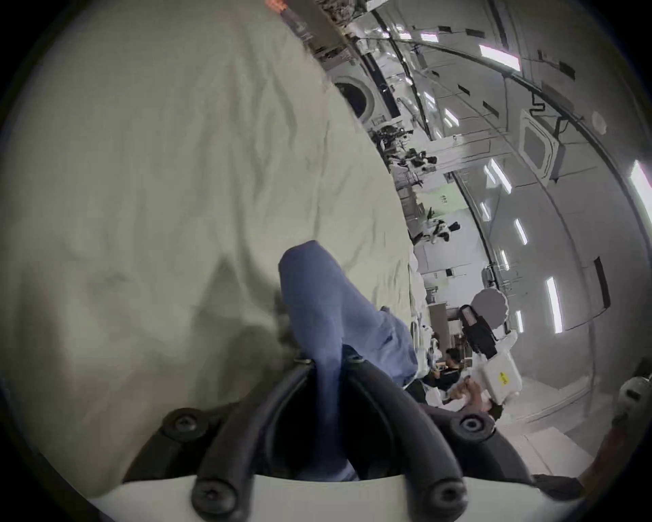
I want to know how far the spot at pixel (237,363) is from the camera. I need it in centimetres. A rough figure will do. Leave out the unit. 11
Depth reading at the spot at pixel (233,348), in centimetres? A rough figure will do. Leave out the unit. 11
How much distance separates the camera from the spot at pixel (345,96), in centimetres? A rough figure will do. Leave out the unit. 107
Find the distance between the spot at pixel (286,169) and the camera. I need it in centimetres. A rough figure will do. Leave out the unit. 19
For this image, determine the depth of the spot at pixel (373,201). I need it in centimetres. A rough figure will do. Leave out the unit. 50
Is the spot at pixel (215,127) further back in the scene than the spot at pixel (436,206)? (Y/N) N
